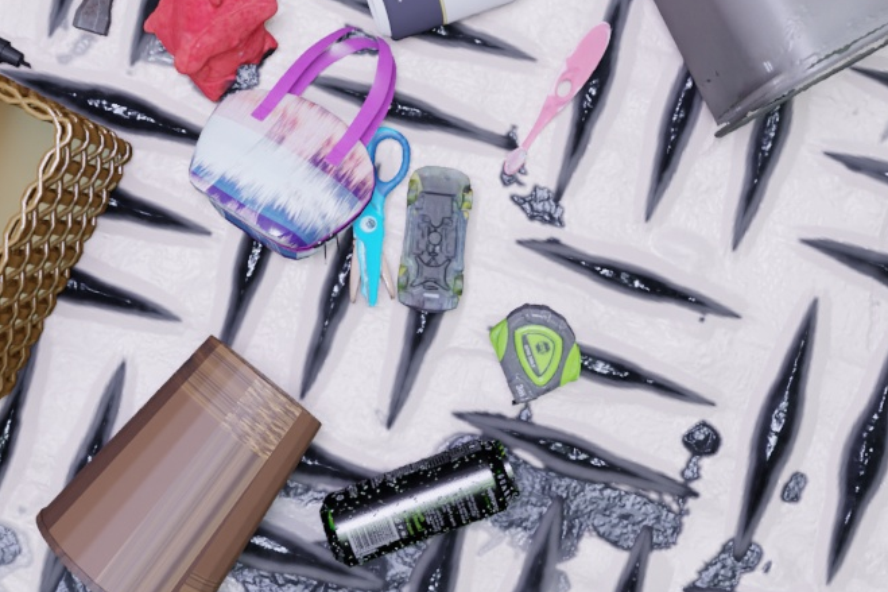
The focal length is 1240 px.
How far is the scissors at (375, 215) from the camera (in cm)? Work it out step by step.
Edges: (396, 129), (365, 300)
Real size across the view: about 12.6 cm
Size in the image = sqrt((396 - 365)^2 + (300 - 129)^2) = 174 px
Distance from the camera = focal length * real size / size in the image = 1240 * 12.6 / 174 = 89.8 cm
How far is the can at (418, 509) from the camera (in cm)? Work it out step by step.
Edges: (325, 534), (510, 467)
Real size across the view: about 14.0 cm
Size in the image = sqrt((510 - 325)^2 + (534 - 467)^2) = 197 px
Distance from the camera = focal length * real size / size in the image = 1240 * 14.0 / 197 = 88.1 cm
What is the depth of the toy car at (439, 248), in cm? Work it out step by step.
Edges: (443, 167), (427, 312)
Real size across the view: about 10.6 cm
Size in the image = sqrt((443 - 427)^2 + (312 - 167)^2) = 146 px
Distance from the camera = focal length * real size / size in the image = 1240 * 10.6 / 146 = 90.0 cm
